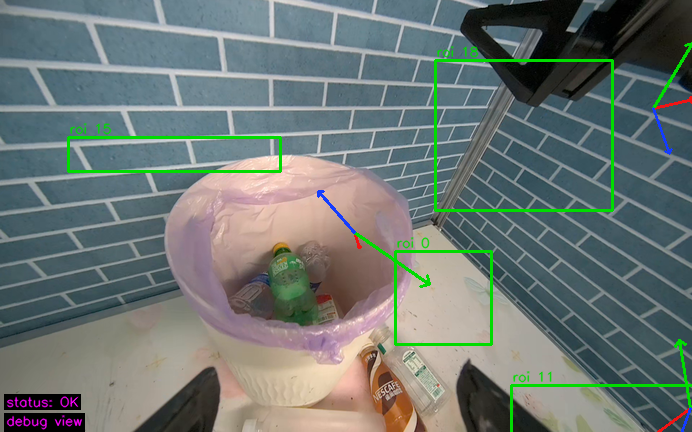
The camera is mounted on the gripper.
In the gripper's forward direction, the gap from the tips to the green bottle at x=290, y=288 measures 23.3 cm.
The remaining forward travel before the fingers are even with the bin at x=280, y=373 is 10.1 cm.
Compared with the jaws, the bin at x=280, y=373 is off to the left.
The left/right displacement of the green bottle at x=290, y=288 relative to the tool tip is 6.6 cm left.
